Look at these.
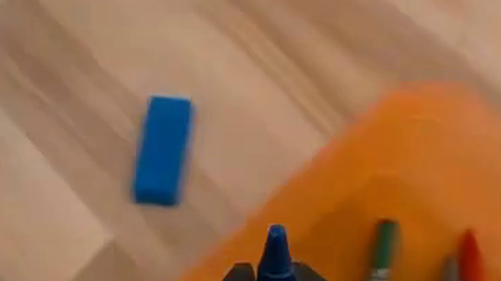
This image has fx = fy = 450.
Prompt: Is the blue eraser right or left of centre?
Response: Left

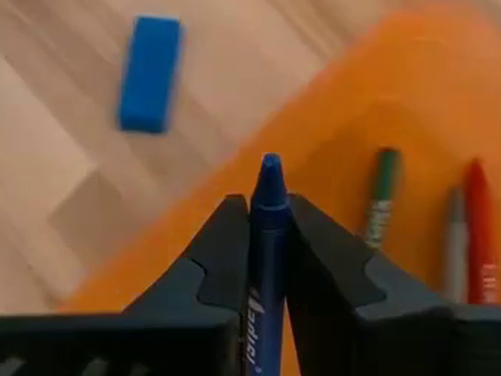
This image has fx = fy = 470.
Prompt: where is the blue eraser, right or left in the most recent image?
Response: Left

